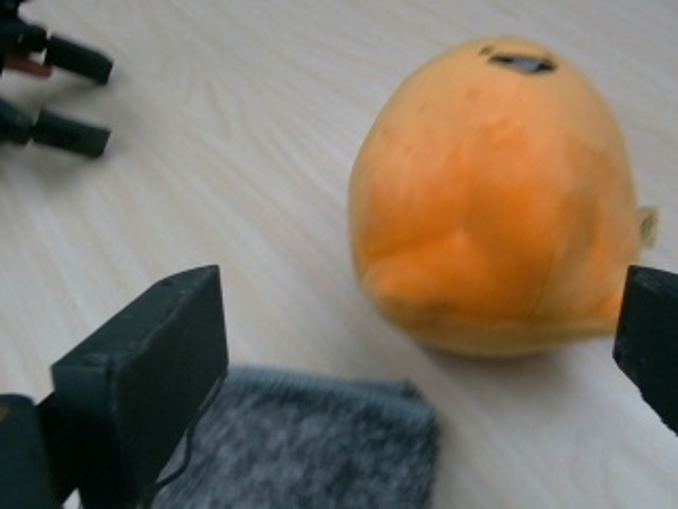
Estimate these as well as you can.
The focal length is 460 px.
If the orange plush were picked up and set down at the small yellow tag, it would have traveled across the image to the right.
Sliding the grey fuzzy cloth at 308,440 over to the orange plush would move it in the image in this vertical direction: up.
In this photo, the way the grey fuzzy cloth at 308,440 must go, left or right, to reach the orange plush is right.
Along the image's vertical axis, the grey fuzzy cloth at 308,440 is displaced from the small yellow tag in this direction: down.
